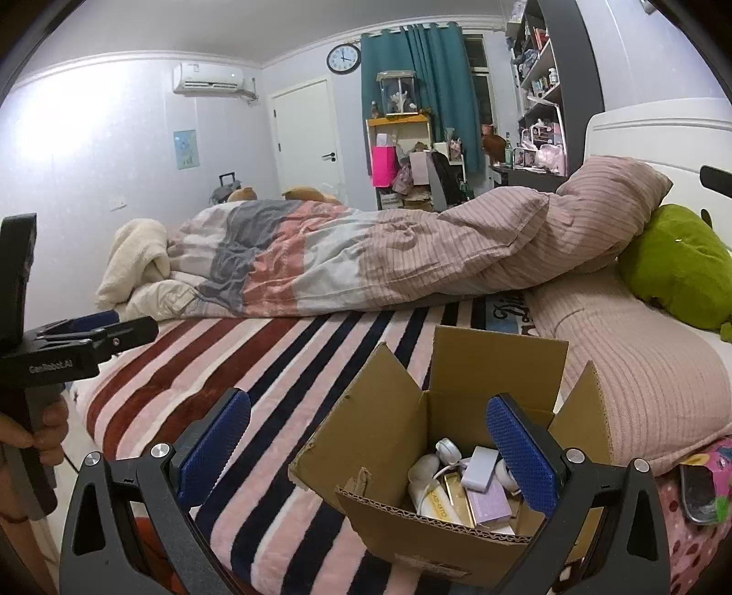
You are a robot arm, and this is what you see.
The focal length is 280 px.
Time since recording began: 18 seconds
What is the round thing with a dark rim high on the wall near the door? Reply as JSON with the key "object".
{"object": "wall clock"}
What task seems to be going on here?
Someone seems to be using a hand-held gripper to put small items into a box or take them out.
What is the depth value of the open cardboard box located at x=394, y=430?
228 millimeters
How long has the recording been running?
18 seconds
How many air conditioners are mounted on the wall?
Just one
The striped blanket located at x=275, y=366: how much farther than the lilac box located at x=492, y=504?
286 millimeters
